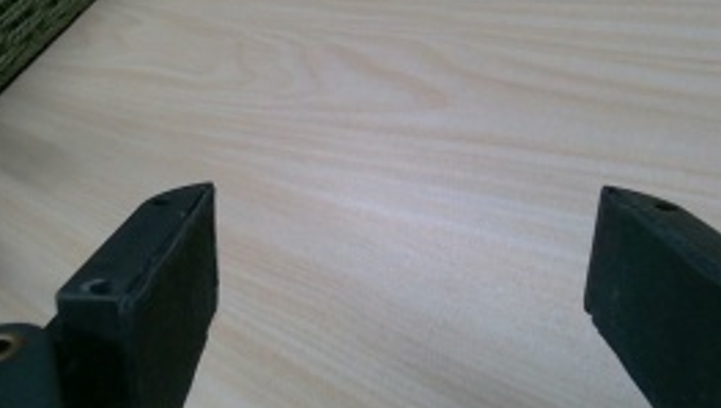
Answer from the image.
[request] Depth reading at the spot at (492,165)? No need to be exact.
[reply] roughly 19 centimeters
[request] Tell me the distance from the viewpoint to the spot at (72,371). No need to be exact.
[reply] roughly 7 centimeters
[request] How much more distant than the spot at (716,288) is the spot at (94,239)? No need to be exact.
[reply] roughly 17 centimeters
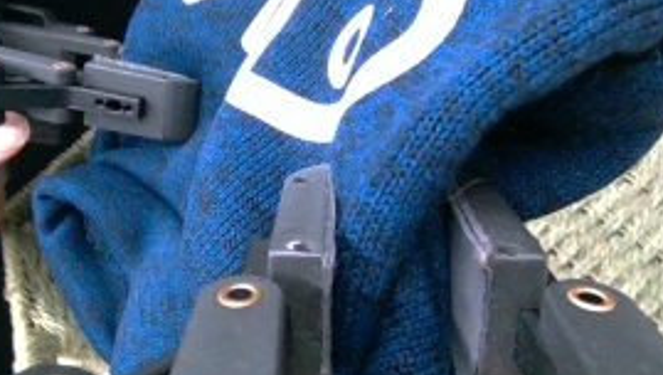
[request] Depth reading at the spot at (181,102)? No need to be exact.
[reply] roughly 19 centimeters
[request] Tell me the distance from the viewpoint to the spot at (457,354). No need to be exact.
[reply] roughly 8 centimeters
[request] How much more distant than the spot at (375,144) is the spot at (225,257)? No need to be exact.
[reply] roughly 3 centimeters
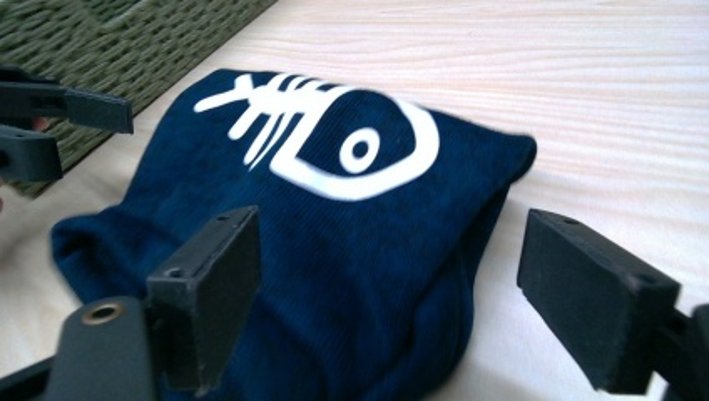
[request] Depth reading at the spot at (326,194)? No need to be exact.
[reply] roughly 16 centimeters
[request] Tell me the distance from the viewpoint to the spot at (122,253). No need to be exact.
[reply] roughly 17 centimeters
